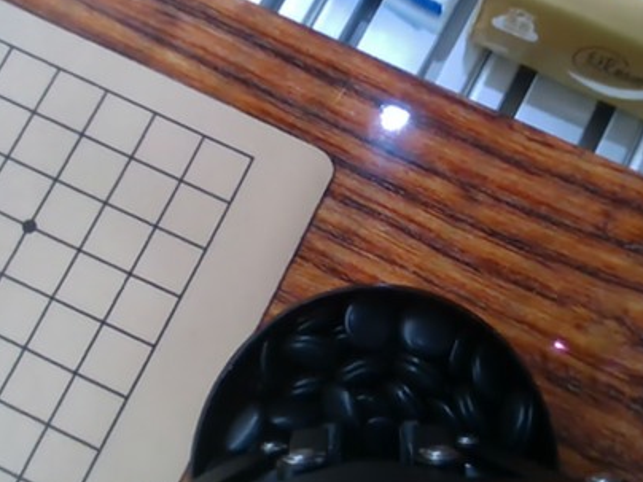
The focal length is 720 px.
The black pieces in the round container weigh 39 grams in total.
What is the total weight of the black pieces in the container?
The black pieces weigh 39 grams in total.
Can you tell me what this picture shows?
It shows a wood-grain tabletop with part of a light grid board, a round black container of shiny black pieces, and a yellowish package near the top right corner.
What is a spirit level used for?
A spirit level is used to check whether a surface is perfectly horizontal or vertical.
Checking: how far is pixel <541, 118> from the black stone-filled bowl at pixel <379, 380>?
around 0.147 meters
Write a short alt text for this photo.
A black bowl of smooth black pieces sits beside a pale grid board on a glossy wood-grain surface.
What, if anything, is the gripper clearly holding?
Nothing that can be clearly seen
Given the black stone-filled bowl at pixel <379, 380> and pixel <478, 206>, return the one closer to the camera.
the black stone-filled bowl at pixel <379, 380>
